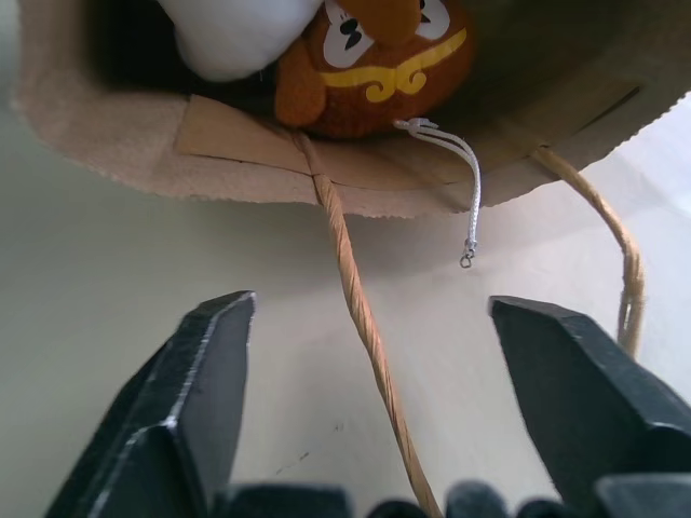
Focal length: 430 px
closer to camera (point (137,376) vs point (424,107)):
Point (137,376)
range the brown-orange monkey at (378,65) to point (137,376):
12.7 centimetres
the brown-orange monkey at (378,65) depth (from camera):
14.8 centimetres
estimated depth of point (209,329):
7.4 centimetres
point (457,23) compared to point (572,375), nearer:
Point (572,375)
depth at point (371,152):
16.8 centimetres
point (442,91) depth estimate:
16.0 centimetres
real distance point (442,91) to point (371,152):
3.5 centimetres
